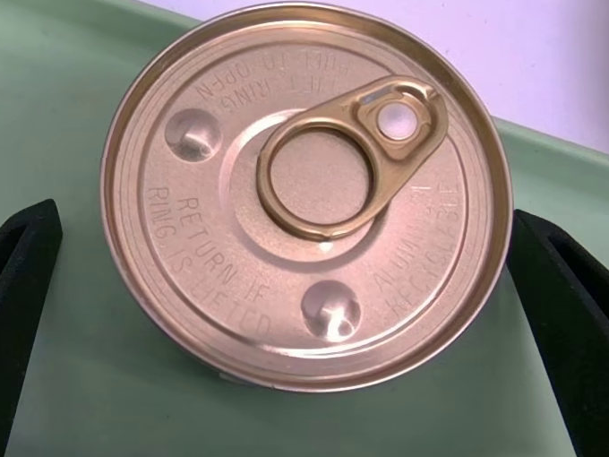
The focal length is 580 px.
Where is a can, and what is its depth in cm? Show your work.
Pixel: (307, 186)
Edges: (101, 197), (511, 197)
Size in pixels = 511 - 101 = 410 px
Physical size: about 6.9 cm
Depth = focal length * physical size / size in pixels = 580 * 6.9 / 410 = 9.8 cm
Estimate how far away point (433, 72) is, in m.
0.104
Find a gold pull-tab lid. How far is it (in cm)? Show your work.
Pixel: (390, 115)
Edges: (308, 108), (395, 195)
Size in pixels = sqrt((395 - 308)^2 + (195 - 108)^2) = 123 px
Physical size: about 2.0 cm
Depth = focal length * physical size / size in pixels = 580 * 2.0 / 123 = 9.4 cm
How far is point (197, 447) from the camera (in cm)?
11.6
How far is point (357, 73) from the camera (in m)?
0.102
